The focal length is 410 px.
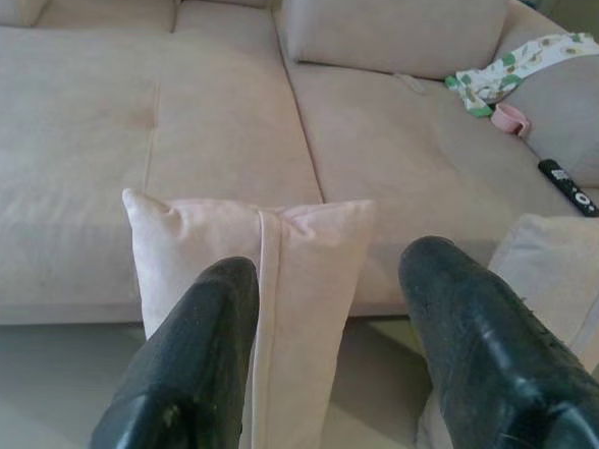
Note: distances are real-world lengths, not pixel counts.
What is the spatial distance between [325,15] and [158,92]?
451 mm

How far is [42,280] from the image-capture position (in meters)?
0.531

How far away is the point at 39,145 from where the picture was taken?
2.033 ft

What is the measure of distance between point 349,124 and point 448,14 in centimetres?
44.4

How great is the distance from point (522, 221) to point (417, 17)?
688 millimetres

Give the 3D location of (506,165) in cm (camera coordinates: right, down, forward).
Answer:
(46.1, -13.1, 91.1)

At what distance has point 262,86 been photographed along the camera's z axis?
0.900 metres

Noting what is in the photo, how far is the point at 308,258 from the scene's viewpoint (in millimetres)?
436

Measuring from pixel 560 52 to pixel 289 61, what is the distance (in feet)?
2.208

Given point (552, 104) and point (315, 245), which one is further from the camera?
point (552, 104)

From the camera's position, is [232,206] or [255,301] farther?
[232,206]

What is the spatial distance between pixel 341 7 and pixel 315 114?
0.974 feet

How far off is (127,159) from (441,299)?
2.156 feet

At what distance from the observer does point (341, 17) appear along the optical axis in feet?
3.221

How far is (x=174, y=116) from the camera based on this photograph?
75.8cm

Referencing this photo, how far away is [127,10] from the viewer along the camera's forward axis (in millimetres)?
1035

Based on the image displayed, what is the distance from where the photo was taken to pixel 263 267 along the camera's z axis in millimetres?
422

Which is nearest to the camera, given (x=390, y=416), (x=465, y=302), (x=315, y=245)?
(x=465, y=302)

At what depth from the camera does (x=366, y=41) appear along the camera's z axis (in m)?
1.023

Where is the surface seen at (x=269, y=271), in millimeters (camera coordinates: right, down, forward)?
(-31, 49, 425)

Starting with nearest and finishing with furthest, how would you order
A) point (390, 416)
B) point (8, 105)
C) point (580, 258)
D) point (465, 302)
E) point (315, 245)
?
point (465, 302) → point (315, 245) → point (580, 258) → point (8, 105) → point (390, 416)

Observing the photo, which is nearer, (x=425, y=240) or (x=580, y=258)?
(x=425, y=240)

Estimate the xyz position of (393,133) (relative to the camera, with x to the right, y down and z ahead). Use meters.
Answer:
(0.204, -0.196, 0.889)
